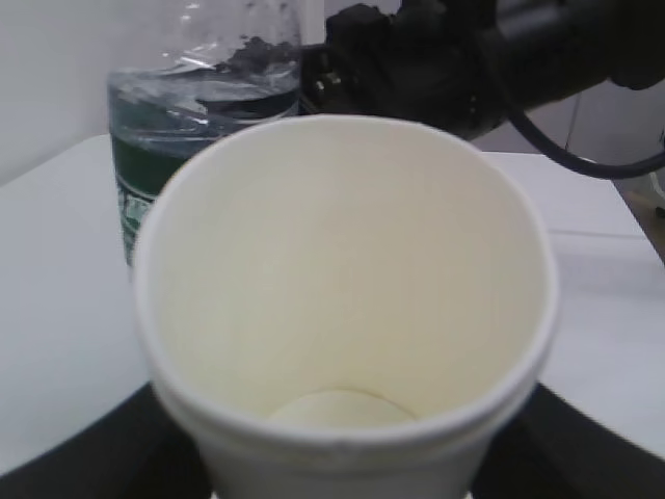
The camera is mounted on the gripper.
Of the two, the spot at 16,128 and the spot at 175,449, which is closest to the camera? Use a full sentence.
Between the spot at 16,128 and the spot at 175,449, the one that comes first in depth is the spot at 175,449.

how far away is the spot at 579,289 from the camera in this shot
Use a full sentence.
The distance between the lens and the spot at 579,289 is 0.338 m.

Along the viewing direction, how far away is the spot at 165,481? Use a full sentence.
The distance from the camera to the spot at 165,481 is 0.074 m.

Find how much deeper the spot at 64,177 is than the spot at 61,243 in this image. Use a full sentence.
The camera's distance to the spot at 64,177 is greater than its distance to the spot at 61,243 by 0.111 m.

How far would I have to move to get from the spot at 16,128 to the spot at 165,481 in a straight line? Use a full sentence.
The 3D distance between the spot at 16,128 and the spot at 165,481 comes to 0.533 m.

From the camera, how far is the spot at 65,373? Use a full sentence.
From where the picture was taken, the spot at 65,373 is about 0.278 m away.

